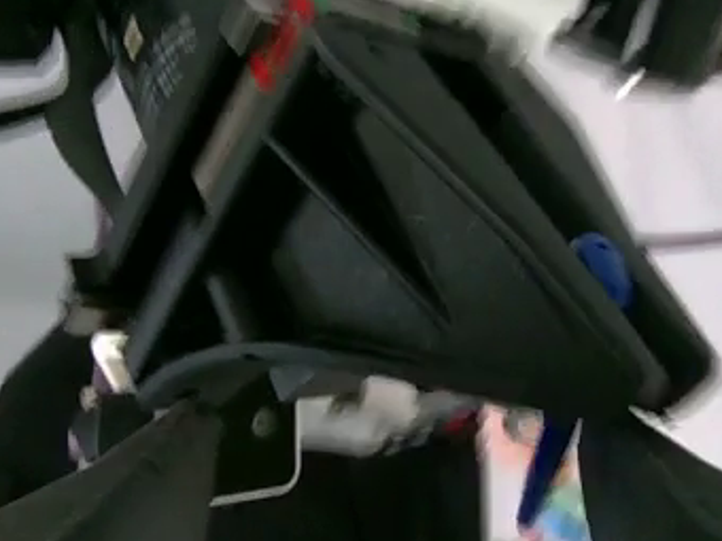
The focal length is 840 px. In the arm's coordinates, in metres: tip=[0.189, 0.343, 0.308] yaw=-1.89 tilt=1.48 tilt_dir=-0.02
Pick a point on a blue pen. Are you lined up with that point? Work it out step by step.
Blue pen: at (599, 255)
Where the gripper would land if lowered vertically: right of the image
Offset right in the image ≈ 0.036 m (measured in the arm's xy plane; from this camera angle, the point appears left of the landing spot)
Offset up in the image ≈ 0.017 m
Image right, in the arm's axes = (cos(yaw), sin(yaw)) = (cos(-1.89), sin(-1.89)) = (-0.314, -0.949)
Image up, in the arm's axes = (-sin(yaw), cos(yaw)) = (0.949, -0.314)
Move = offset right × image right + offset up × image up = 0.036 × (-0.314, -0.949) + 0.017 × (0.949, -0.314) = (0.005, -0.040) m
New position = tip + move = (0.189, 0.343) + (0.005, -0.040) = (0.194, 0.303) m
Distance to move = √(0.005² + (-0.040)²) = 0.040 m
Lined up (within 0.02 m)? 0.040 ≥ 0.02, so no
